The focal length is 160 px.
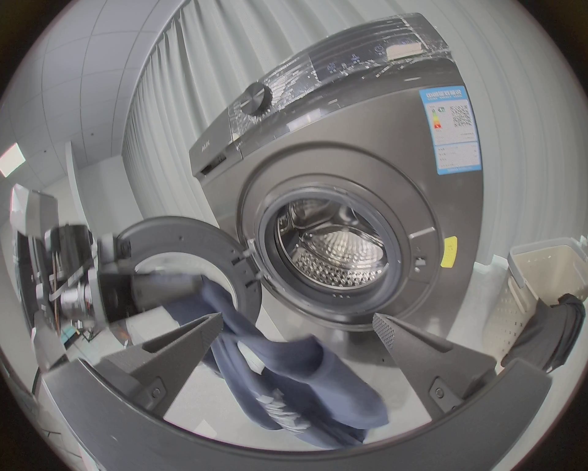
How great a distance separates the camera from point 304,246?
66.4 cm

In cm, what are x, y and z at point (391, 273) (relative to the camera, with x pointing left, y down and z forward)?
(-17.9, 7.0, 25.9)

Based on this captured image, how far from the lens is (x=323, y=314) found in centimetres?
40.7

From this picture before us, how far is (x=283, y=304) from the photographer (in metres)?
0.478

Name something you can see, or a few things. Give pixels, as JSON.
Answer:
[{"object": "hanging garment", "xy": [294, 374]}]

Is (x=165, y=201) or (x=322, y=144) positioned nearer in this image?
(x=322, y=144)

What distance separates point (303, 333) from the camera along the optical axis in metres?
0.522

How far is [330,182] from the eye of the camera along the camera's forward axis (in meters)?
0.245

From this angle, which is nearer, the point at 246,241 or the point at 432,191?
the point at 432,191

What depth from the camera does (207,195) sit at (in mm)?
418

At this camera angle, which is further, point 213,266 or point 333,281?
point 333,281

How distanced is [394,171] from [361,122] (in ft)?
0.261

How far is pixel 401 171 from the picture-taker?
179 millimetres

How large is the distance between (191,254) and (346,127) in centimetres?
39.5

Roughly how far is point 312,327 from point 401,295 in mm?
310

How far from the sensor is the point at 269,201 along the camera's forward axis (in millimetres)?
324

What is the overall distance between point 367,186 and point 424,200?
8.5cm

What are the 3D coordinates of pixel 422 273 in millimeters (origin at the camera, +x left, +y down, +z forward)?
(-222, 66, 225)
